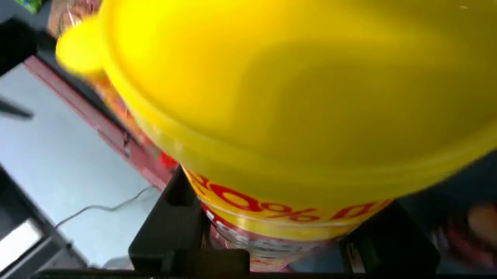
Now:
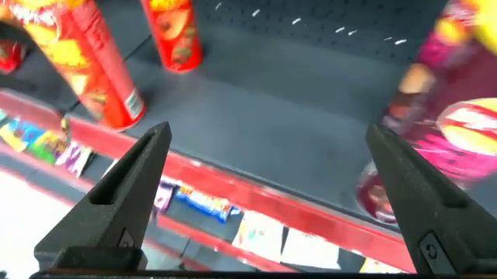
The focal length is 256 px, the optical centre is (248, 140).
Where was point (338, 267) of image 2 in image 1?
out of view
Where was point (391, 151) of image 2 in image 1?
on the gripper
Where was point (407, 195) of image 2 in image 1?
on the gripper
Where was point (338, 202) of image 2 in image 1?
out of view
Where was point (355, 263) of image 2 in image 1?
out of view
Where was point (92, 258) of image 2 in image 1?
on the gripper
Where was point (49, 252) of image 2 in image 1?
on the gripper
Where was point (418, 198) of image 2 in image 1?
on the gripper
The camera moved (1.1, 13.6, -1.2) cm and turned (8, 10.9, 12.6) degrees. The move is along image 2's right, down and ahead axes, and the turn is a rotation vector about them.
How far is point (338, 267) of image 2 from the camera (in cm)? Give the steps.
Same point in image 1: out of view, so can't triangulate
Depth by eye ~ 61.2 cm
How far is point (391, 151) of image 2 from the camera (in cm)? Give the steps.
Same point in image 1: it moves with the camera, so can't triangulate
Depth by eye ~ 10.4 cm
